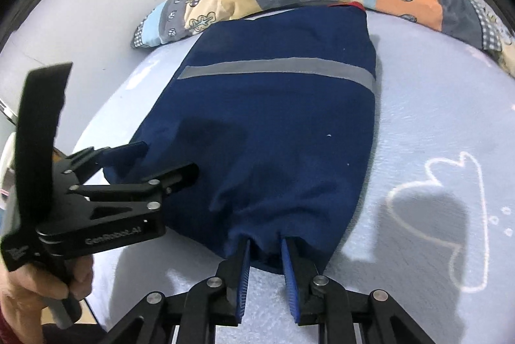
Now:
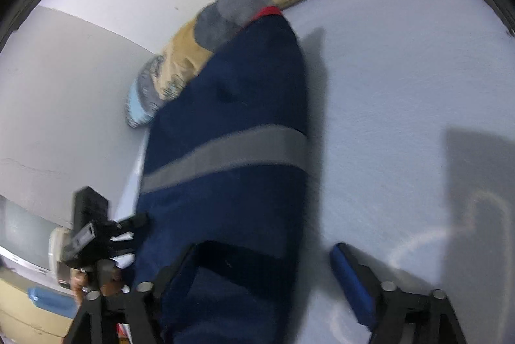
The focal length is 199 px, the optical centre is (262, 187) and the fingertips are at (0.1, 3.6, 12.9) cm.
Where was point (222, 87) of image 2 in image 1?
[314, 31]
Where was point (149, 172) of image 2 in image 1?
[201, 64]
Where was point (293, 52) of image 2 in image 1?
[369, 38]
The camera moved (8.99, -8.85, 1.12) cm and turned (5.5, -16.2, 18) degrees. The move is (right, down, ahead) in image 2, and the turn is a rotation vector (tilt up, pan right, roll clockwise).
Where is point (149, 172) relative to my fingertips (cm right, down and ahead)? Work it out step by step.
In image 1: (201, 64)
Lens distortion: significant, but it mostly cancels in the depth
With the camera's turn undone = (201, 64) rotated by (-5.5, 16.2, -18) degrees = (232, 109)
Shift in x = 232 - 149 = 83 px
Pixels from centre = 232 - 262 = -30 px
Depth = (focal length × move right - pixels from centre × move ahead) / shift = (199 × 8.99 - (-30) × 1.12) / 83 = (1789.01 - (-33.6)) / 83 = 1822.61 / 83 = 22.0 cm
Right of the camera ≈ -14.2 cm
Down from the camera ≈ -1.9 cm
From the fingertips = (right, down, depth) - fingertips = (-14.2, -1.9, 22.0) - (0.1, 3.6, 12.9) = (-14.3, -5.5, 9.1) cm
Between the fingers? no
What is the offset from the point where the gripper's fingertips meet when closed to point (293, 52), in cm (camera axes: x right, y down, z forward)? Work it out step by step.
In image 1: (369, 38)
Lens distortion: too large to triangulate
Depth ≈ 13.9 cm
Right of the camera ≈ 2.6 cm
Down from the camera ≈ -11.4 cm
From the fingertips = (right, down, depth) - fingertips = (2.6, -11.4, 13.9) - (0.1, 3.6, 12.9) = (2.5, -15.0, 1.0) cm
Between the fingers? no
